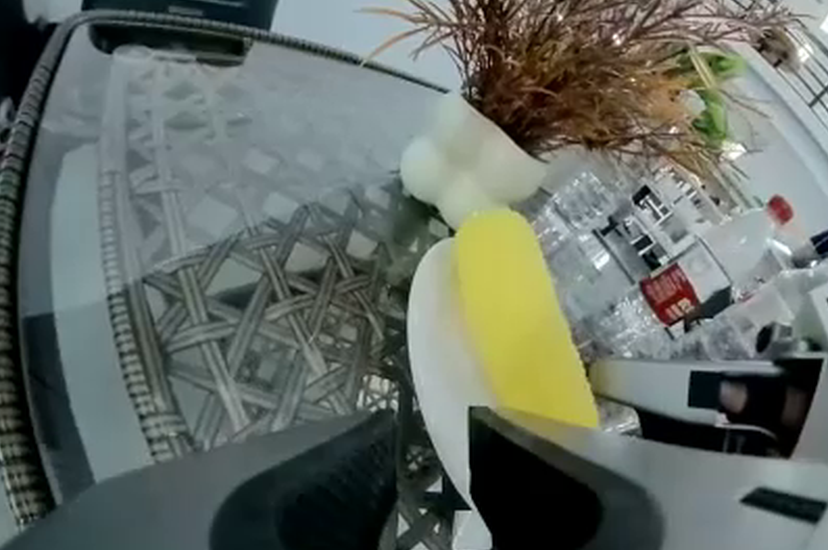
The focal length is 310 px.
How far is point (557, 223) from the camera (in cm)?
38.7
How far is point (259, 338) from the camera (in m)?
0.12
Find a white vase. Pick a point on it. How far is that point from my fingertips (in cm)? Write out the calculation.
Where the fingertips would meet: at (455, 402), depth ≈ 11.0 cm
White vase: at (470, 161), depth ≈ 19.6 cm
Ahead = object depth - fingertip depth = 19.6 - 11.0 = 8.6 cm
Right of the fingertips ≈ 1.5 cm
Down from the fingertips ≈ -11.6 cm
Total distance = √(ahead² + right² + down²) = √(8.6² + 1.5² + (-11.6)²) = 14.5 cm
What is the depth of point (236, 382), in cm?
10.7
